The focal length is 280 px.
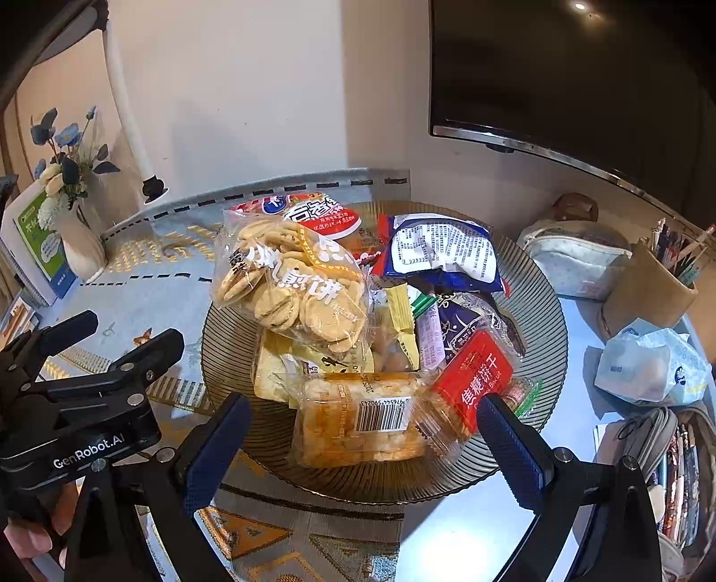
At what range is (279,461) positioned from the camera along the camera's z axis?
131 mm

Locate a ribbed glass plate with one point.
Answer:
(537,287)

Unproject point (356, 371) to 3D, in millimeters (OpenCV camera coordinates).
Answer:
(-2, 32, 156)

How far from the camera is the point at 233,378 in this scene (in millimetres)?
178

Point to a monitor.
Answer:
(582,76)

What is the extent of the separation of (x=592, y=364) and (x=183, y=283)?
1.635 ft

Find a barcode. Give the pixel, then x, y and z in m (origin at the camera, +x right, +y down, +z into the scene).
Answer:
(358, 421), at (-0.001, 0.053, 0.132)

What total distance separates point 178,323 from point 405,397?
286 mm

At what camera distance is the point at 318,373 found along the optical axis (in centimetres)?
15.2

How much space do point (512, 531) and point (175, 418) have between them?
30.4 cm

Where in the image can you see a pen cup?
(645, 291)

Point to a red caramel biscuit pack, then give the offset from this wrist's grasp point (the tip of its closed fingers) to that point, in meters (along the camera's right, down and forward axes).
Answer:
[475,381], offset (0.061, -0.001, 0.009)

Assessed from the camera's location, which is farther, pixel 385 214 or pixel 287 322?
pixel 385 214

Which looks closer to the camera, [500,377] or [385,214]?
[500,377]

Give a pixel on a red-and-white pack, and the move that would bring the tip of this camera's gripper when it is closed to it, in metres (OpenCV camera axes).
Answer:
(327,215), offset (-0.027, -0.114, 0.072)

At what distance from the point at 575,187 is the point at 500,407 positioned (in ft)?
1.19

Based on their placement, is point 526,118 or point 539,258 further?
point 539,258

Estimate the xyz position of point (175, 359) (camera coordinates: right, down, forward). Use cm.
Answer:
(-10.1, 2.3, 12.4)

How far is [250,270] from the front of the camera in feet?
0.38

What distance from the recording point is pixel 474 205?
1.070ft

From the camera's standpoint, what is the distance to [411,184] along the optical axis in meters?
0.29

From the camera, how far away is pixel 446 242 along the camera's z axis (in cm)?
18.7

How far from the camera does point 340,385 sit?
14.2 centimetres
